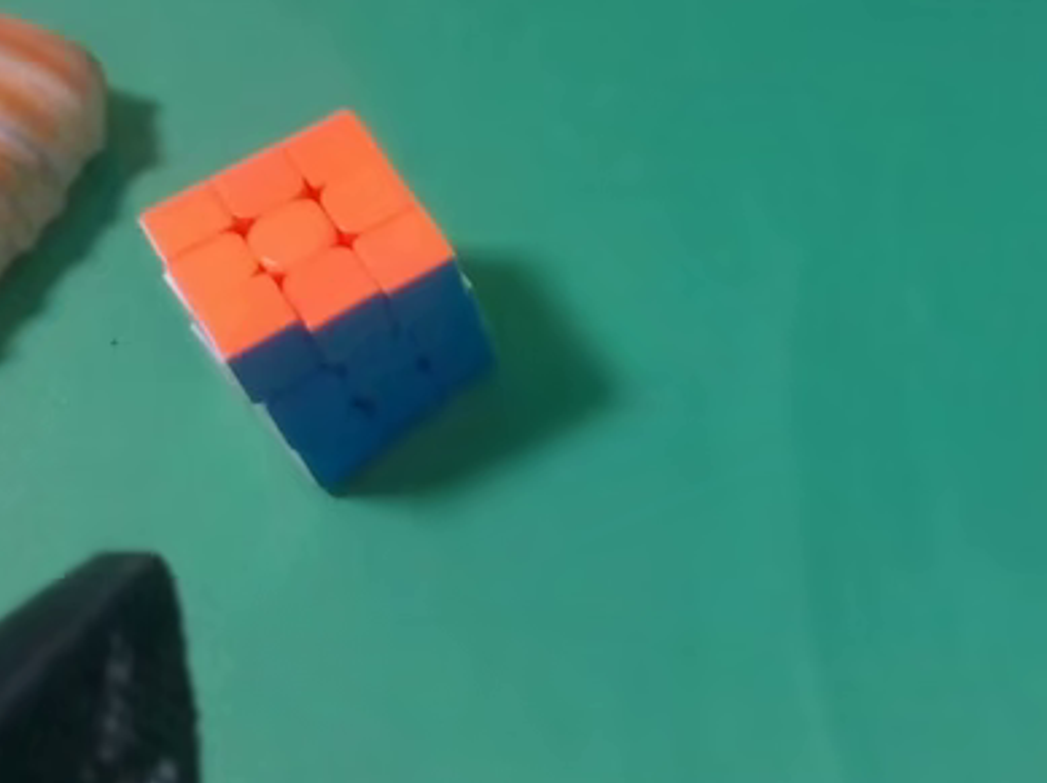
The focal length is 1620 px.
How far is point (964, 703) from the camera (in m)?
0.355
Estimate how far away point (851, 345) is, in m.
0.417
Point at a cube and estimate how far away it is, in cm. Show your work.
Location: (318, 283)
Opposite edges: (234, 166), (421, 422)
Apparent size = √((421 − 234)² + (422 − 166)²) = 317 px
Physical size ≈ 7.8 cm
Distance from the camera = focal length × physical size ÷ apparent size = 1620 × 7.8 ÷ 317 = 39.9 cm
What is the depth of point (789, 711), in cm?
35.6
